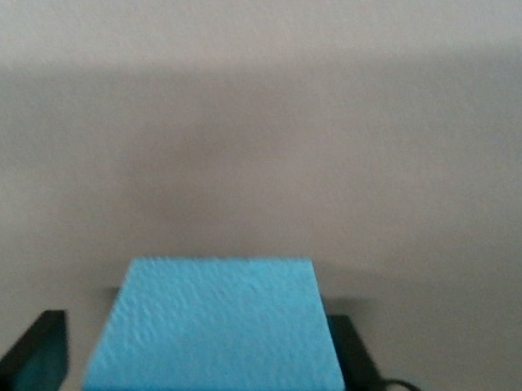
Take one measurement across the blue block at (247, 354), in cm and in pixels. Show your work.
Actual span ≈ 6.0 cm
Edge pixels: (94, 354), (335, 354)
Span in the image = 335 − 94 = 241 px
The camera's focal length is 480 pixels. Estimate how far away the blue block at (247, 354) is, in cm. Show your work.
Depth = focal length × actual span / span in the image = 480 × 6.0 / 241 = 12.0 cm
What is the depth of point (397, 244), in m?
0.152
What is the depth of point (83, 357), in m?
0.172
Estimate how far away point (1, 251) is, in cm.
16.0
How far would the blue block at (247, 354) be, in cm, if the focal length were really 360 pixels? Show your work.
Depth = focal length × actual span / span in the image = 360 × 6.0 / 241 = 9.0 cm
